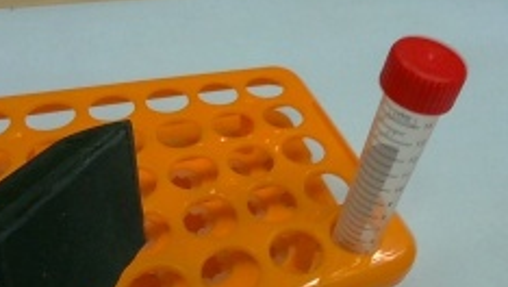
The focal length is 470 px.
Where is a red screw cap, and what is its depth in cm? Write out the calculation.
Pixel: (422, 77)
Edge pixels: (390, 59), (456, 92)
Span in pixels = √((456 - 390)² + (92 - 59)²) = 74 px
Actual span ≈ 1.8 cm
Depth = focal length · actual span / span in pixels = 470 · 1.8 / 74 = 11.4 cm
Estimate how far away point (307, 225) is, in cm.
16.6
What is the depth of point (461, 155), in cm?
28.6
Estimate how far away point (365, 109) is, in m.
0.30
